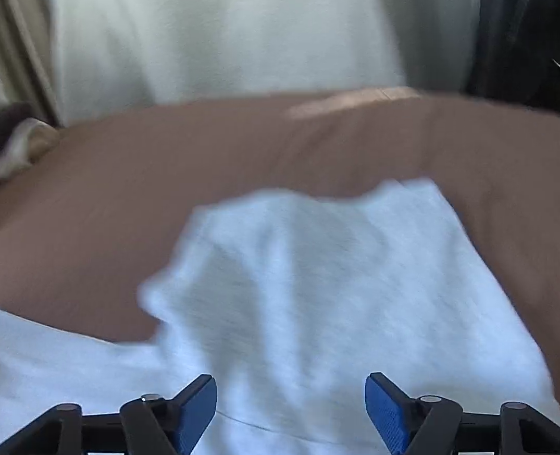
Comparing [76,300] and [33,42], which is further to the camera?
[33,42]

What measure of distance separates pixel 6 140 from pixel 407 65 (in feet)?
2.485

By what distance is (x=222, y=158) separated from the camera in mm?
409

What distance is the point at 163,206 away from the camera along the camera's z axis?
0.362 meters

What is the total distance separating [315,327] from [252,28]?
0.602m

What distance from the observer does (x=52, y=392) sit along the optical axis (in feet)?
0.694

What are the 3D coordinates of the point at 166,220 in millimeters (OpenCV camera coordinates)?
(-103, -9, 344)

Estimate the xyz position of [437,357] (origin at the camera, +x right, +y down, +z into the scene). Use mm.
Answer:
(85, 68, 187)

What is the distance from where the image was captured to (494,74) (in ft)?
1.958

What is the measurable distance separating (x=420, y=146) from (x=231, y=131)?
0.219 metres

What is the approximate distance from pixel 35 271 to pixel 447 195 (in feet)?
1.281

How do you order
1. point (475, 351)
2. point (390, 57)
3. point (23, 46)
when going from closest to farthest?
1. point (475, 351)
2. point (390, 57)
3. point (23, 46)

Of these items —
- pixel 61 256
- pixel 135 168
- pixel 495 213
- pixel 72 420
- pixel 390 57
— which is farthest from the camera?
pixel 390 57

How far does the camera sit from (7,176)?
0.544m

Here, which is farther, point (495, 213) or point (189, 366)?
point (495, 213)

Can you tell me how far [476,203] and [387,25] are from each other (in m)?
0.449

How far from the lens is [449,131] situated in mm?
379

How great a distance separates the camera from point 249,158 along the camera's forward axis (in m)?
0.396

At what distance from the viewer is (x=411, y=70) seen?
715mm

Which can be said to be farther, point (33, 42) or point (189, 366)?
point (33, 42)

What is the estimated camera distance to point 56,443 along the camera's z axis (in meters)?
0.070

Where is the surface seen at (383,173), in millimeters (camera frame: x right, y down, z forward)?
(92, -50, 338)

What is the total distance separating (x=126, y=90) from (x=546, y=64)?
85.5 centimetres
